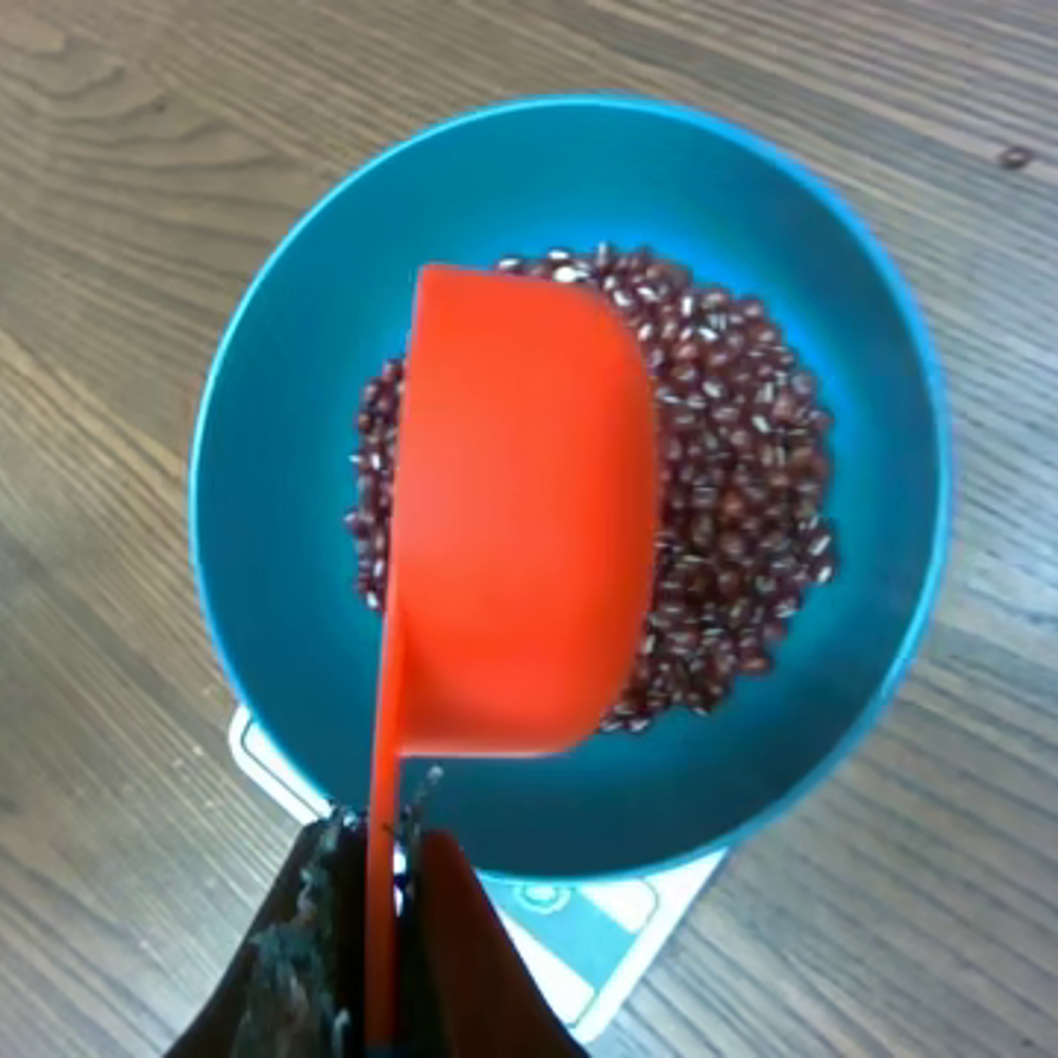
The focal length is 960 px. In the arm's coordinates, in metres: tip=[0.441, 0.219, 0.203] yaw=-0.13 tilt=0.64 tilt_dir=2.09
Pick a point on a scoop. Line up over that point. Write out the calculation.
Scoop: at (524, 483)
Where the gripper would land: (663, 702)
Gap right in the image ≈ 0.011 m (measured in the arm's xy plane; from this camera angle, the point appears left of the landing spot)
Gap up in the image ≈ 0.040 m
Image right, in the arm's axes = (cos(yaw), sin(yaw)) = (cos(-0.13), sin(-0.13)) = (0.992, -0.130)
Image up, in the arm's axes = (-sin(yaw), cos(yaw)) = (0.130, 0.992)
Move = gap right * image right + gap up * image up = 0.011 * (0.992, -0.130) + 0.040 * (0.130, 0.992) = (0.016, 0.038) m
Goal = tip + move = (0.441, 0.219) + (0.016, 0.038) = (0.457, 0.257) m
Length of the move = sqrt(0.016^2 + 0.038^2) = 0.041 m
Lined up already (within 0.02 m)? 0.041 >= 0.02, so no
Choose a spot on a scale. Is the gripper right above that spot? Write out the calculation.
Scale: at (592, 930)
Where the gripper would land: (663, 702)
Gap right in the image ≈ -0.025 m
Gap up in the image ≈ -0.069 m
Image right, in the arm's axes = (cos(yaw), sin(yaw)) = (cos(-0.13), sin(-0.13)) = (0.992, -0.130)
Image up, in the arm's axes = (-sin(yaw), cos(yaw)) = (0.130, 0.992)
Move = gap right * image right + gap up * image up = -0.025 * (0.992, -0.130) + (-0.069) * (0.130, 0.992) = (-0.034, -0.065) m
Goal = tip + move = (0.441, 0.219) + (-0.034, -0.065) = (0.407, 0.154) m
Length of the move = sqrt((-0.034)^2 + (-0.065)^2) = 0.073 m
Lined up (within 0.02 m)? 0.073 >= 0.02, so no
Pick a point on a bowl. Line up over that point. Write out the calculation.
Bowl: at (565, 171)
Where the gripper would land: (663, 702)
Gap right in the image ≈ -0.015 m
Gap up in the image ≈ 0.126 m
Image right, in the arm's axes = (cos(yaw), sin(yaw)) = (cos(-0.13), sin(-0.13)) = (0.992, -0.130)
Image up, in the arm's axes = (-sin(yaw), cos(yaw)) = (0.130, 0.992)
Move = gap right * image right + gap up * image up = -0.015 * (0.992, -0.130) + 0.126 * (0.130, 0.992) = (0.002, 0.127) m
Goal = tip + move = (0.441, 0.219) + (0.002, 0.127) = (0.443, 0.346) m
Length of the move = sqrt(0.002^2 + 0.127^2) = 0.127 m
Lined up already (within 0.02 m)? 0.127 >= 0.02, so no
